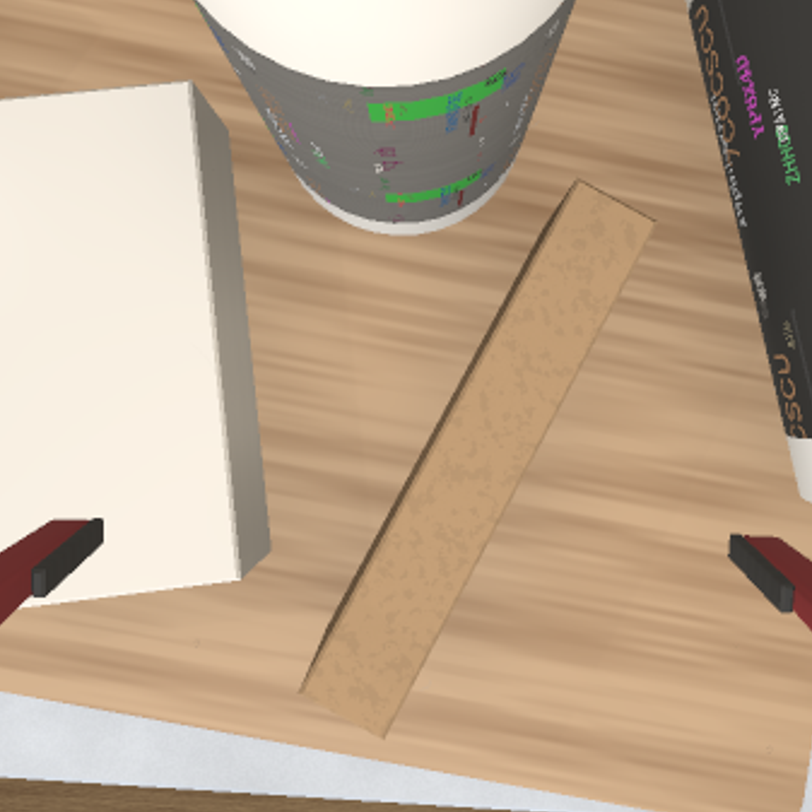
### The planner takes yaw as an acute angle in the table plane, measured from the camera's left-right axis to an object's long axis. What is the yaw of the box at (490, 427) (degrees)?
about 61°

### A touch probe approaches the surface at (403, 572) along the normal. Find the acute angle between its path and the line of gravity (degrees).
about 0°

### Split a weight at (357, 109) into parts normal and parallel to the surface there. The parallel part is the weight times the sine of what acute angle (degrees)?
about 90°

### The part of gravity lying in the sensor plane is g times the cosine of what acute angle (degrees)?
about 88°

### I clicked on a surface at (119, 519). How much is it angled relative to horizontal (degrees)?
about 0°

